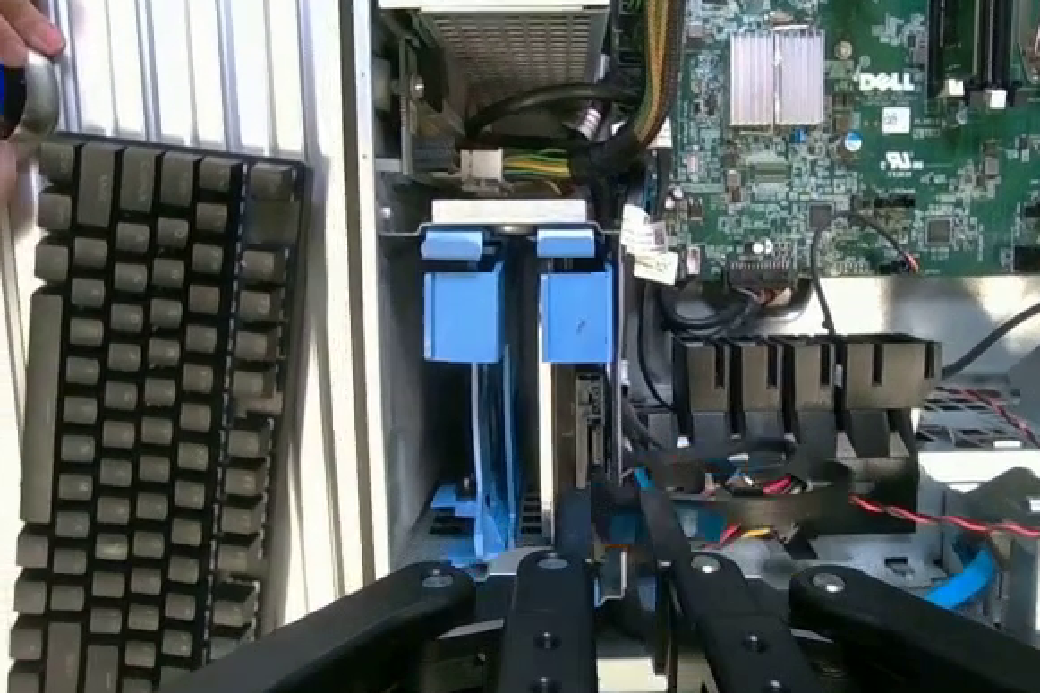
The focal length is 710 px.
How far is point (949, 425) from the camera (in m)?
0.306
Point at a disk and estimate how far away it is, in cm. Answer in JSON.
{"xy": [579, 319], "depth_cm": 20.6}
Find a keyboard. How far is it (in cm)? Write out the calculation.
Pixel: (153, 396)
Edges: (26, 421), (278, 436)
Size in the image = sqrt((278 - 26)^2 + (436 - 421)^2) = 252 px
Actual size: about 12.1 cm
Depth = focal length * actual size / size in the image = 710 * 12.1 / 252 = 34.1 cm
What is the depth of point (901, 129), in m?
0.337
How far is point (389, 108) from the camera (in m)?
0.219
